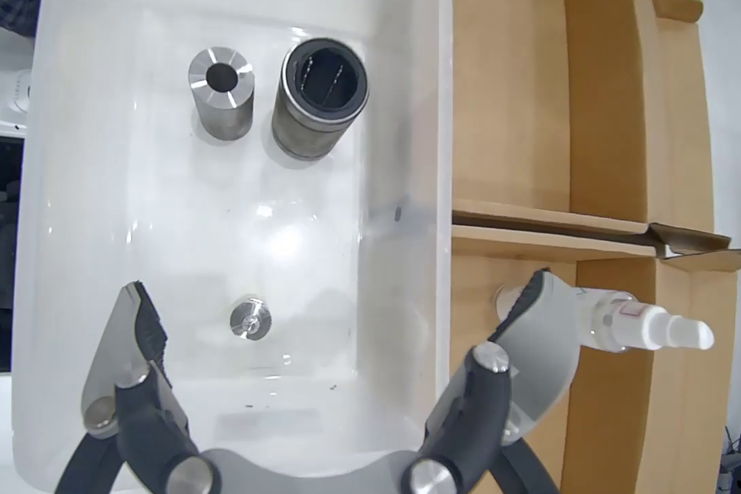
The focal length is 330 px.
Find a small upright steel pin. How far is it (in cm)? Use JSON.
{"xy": [249, 319], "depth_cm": 19.5}
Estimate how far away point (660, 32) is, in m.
0.27
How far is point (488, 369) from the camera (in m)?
0.08
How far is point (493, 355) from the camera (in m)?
0.08
